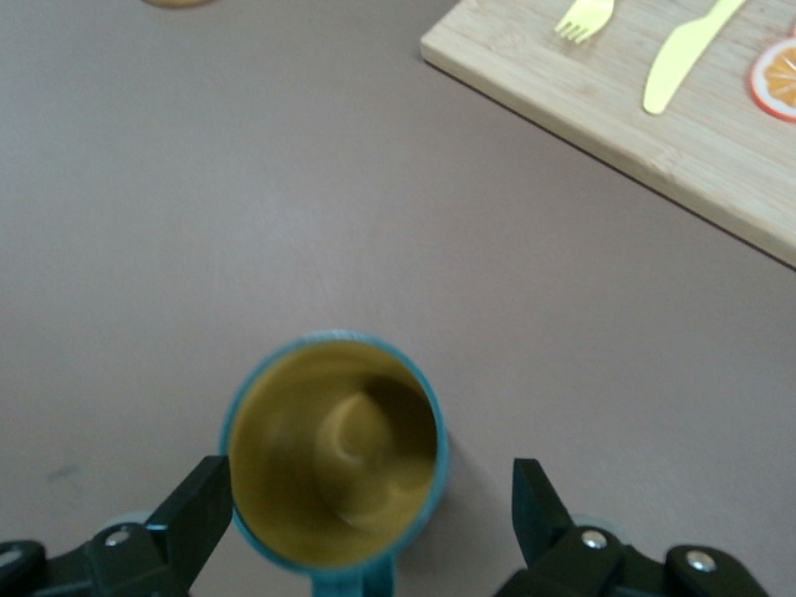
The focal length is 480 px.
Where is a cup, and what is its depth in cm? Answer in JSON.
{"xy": [336, 440], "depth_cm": 26.2}
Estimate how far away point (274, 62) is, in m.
0.38
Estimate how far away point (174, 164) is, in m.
0.35
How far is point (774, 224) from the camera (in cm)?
25.9
